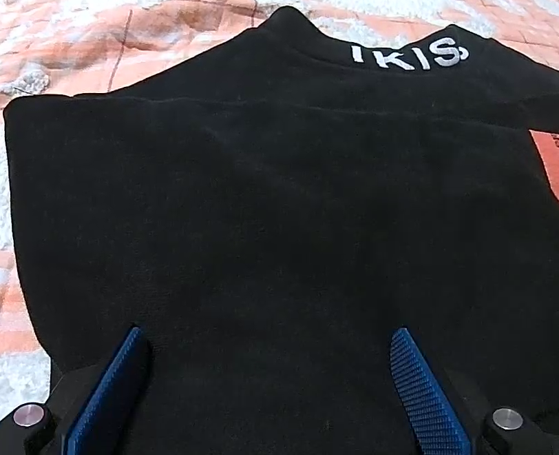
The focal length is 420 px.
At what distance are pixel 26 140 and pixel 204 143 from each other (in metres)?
0.071

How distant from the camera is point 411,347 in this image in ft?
0.332

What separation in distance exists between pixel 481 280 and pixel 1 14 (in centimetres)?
39.2

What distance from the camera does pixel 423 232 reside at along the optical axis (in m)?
0.142

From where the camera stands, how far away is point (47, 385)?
11.6 cm

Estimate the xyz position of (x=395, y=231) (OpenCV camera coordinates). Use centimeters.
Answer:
(4.0, 0.1, 14.1)

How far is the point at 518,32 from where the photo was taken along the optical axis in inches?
12.28

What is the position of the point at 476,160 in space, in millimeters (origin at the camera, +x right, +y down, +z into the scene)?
(86, -29, 170)

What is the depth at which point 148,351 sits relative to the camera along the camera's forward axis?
0.343ft

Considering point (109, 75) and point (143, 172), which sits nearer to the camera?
point (143, 172)

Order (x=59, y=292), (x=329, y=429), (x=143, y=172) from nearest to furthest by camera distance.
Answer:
1. (x=329, y=429)
2. (x=59, y=292)
3. (x=143, y=172)

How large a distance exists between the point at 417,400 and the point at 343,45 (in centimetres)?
19.1

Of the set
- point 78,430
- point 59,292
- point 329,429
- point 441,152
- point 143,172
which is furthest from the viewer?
point 441,152

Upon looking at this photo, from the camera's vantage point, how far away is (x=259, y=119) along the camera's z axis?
0.164 meters

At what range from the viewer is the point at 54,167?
0.137 m

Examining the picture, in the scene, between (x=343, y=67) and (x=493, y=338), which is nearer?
(x=493, y=338)

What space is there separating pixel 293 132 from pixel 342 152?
2.0cm

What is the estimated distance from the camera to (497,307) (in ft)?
0.411

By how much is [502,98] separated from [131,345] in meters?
0.225

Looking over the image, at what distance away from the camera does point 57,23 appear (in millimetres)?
252

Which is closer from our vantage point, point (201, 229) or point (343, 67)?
point (201, 229)

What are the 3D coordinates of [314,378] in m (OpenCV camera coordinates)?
(0.009, 0.038, 0.103)

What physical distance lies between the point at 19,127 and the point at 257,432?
0.142 metres
